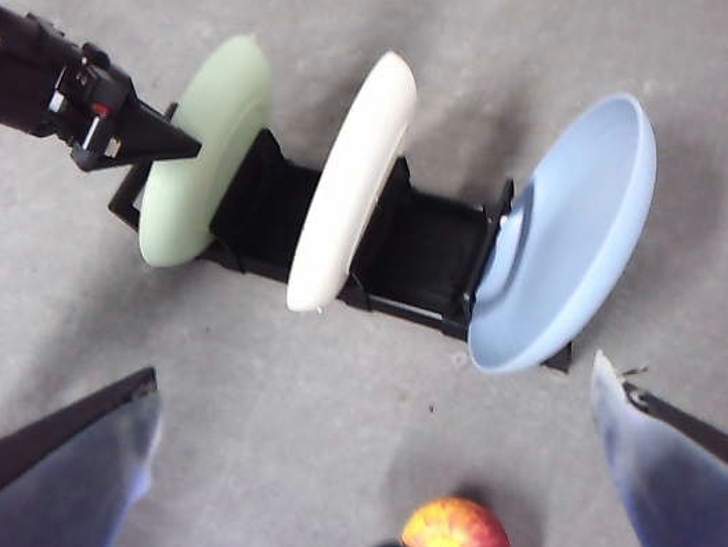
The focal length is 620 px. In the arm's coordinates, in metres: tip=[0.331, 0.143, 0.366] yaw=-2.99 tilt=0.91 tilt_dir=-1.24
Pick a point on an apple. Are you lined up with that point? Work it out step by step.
Apple: pixel (458, 544)
Going straight down, the gripper lands at: (479, 537)
Offset right in the picture ≈ -0.013 m
Offset up in the picture ≈ -0.003 m
Picture right, in the arm's axes = (cos(yaw), sin(yaw)) = (cos(-2.99), sin(-2.99)) = (-0.989, -0.151)
Picture up, in the arm's axes = (-sin(yaw), cos(yaw)) = (0.151, -0.989)
Move = offset right × picture right + offset up × picture up = -0.013 × (-0.989, -0.151) + (-0.003) × (0.151, -0.989) = (0.012, 0.005) m
New position = tip + move = (0.331, 0.143) + (0.012, 0.005) = (0.343, 0.148) m
Length of the move = √(0.012² + 0.005²) = 0.013 m
Lined up (within 0.02 m)? 0.013 < 0.02, so yes
